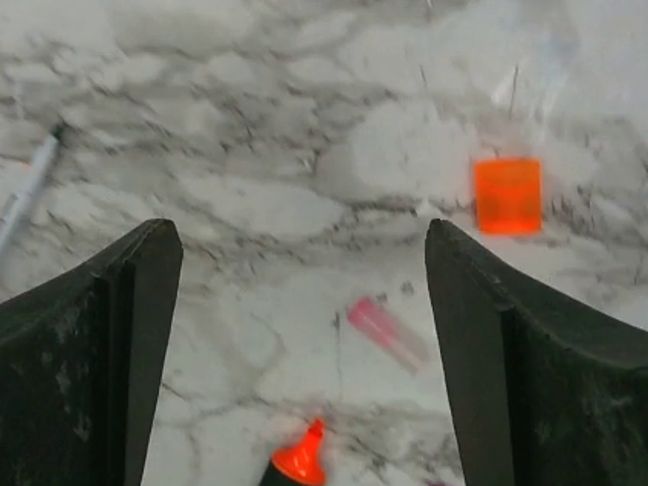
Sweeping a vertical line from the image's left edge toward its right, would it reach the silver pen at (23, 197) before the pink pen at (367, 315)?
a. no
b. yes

b

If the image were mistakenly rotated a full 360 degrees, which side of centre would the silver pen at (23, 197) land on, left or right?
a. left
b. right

a

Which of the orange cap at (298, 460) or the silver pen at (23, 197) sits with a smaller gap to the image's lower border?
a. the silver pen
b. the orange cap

b

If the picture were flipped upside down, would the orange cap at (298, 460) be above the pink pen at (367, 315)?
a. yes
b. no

a

